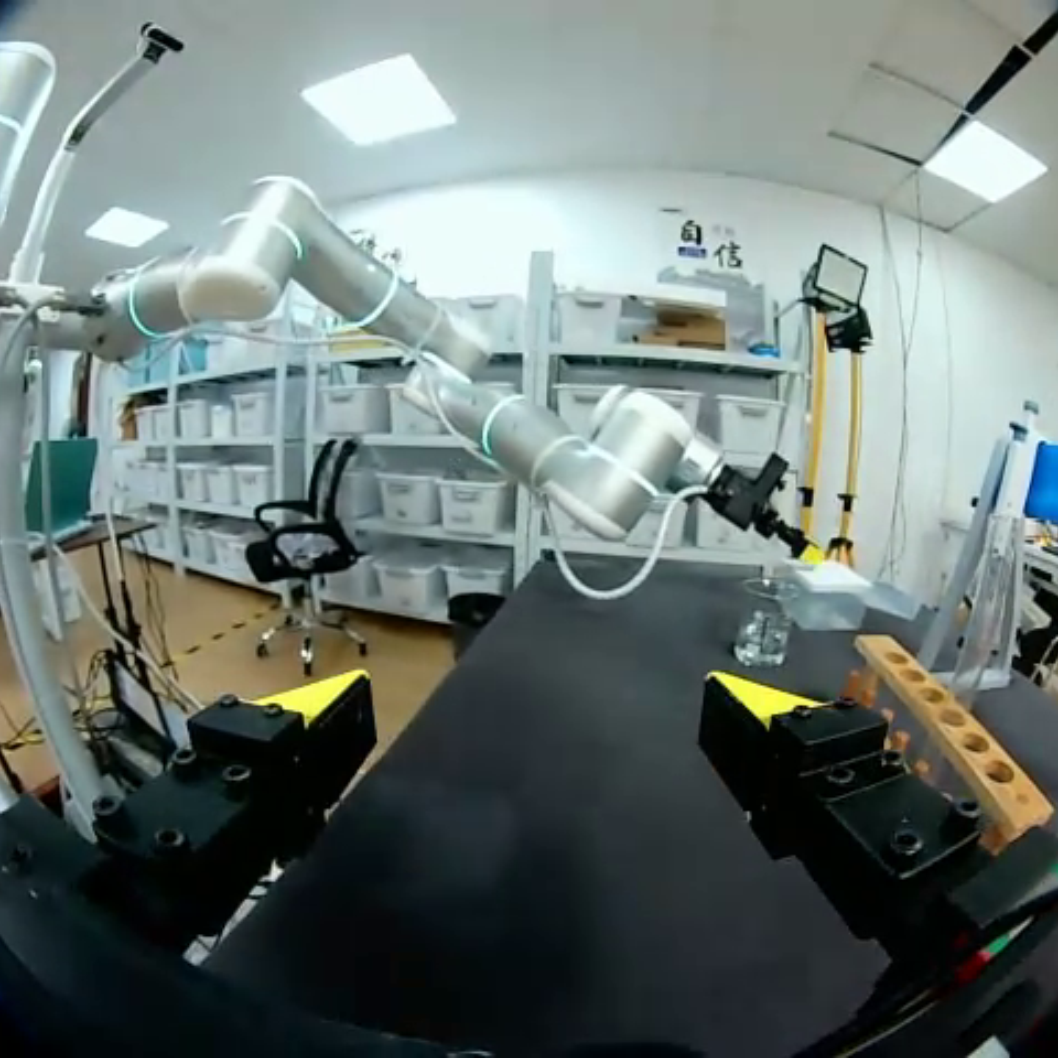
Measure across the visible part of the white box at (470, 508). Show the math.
Real span ≈ 29.9 cm
Edges: (441, 508), (510, 508)
Apparent span = 510 - 441 = 69 px
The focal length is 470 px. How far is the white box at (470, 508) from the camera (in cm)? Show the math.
Depth = focal length * real span / apparent span = 470 * 29.9 / 69 = 203.7 cm
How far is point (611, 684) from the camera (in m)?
0.414
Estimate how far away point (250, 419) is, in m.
2.260
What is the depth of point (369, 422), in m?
2.068
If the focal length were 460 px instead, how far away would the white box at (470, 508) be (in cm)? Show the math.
Depth = focal length * real span / apparent span = 460 * 29.9 / 69 = 199.3 cm
